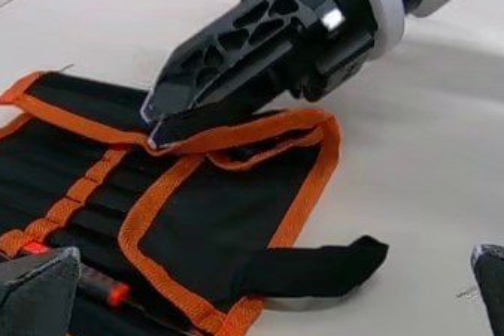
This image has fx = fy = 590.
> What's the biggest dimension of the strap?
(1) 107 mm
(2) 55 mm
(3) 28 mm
2
